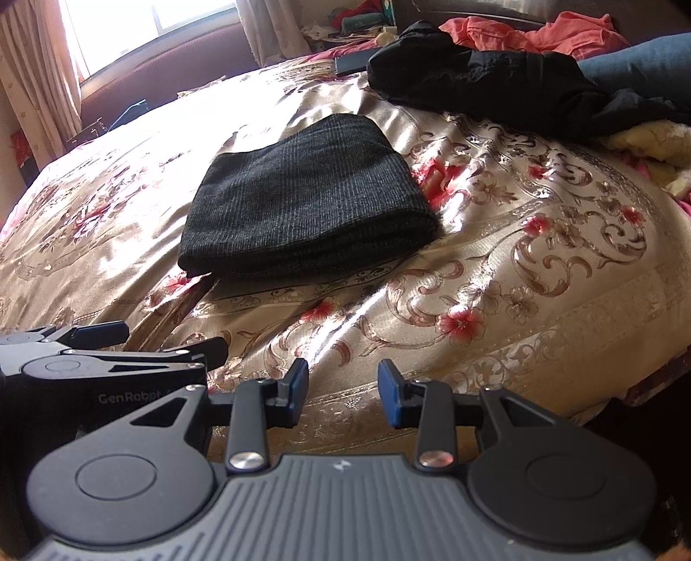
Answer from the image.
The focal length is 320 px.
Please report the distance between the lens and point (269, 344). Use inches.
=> Looks like 8.6 in.
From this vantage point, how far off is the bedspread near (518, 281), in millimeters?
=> Close to 184 mm.
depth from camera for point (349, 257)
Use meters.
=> It's about 0.244 m away.
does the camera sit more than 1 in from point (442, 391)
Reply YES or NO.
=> YES
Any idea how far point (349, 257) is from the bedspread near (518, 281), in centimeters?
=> Close to 12.5 cm.
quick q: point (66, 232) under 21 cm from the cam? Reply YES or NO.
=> NO
